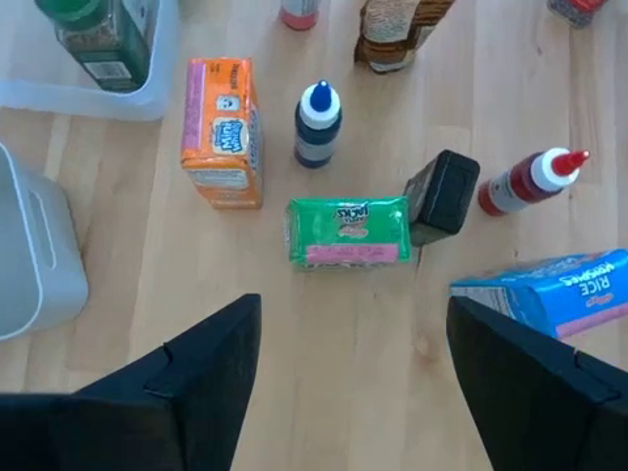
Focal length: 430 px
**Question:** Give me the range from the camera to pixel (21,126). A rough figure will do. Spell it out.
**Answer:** Thirty-seven centimetres.

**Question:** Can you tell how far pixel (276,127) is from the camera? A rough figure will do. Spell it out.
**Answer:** Thirty-eight centimetres.

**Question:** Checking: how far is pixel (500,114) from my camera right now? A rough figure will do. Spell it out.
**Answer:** Forty centimetres.

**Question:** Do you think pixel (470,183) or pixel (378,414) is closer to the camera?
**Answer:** Pixel (470,183).

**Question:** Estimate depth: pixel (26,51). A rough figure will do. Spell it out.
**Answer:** Thirty-eight centimetres.

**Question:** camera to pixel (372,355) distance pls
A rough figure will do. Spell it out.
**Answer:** Thirty-six centimetres.

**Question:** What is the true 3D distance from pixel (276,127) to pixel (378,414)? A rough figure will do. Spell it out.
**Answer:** Twenty-six centimetres.

